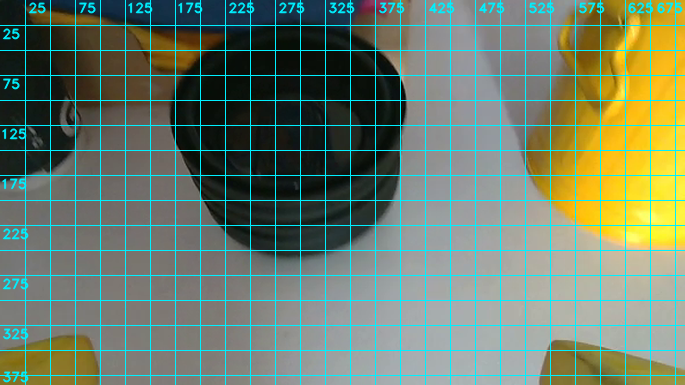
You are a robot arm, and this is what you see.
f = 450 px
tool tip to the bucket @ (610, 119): 5.5 in
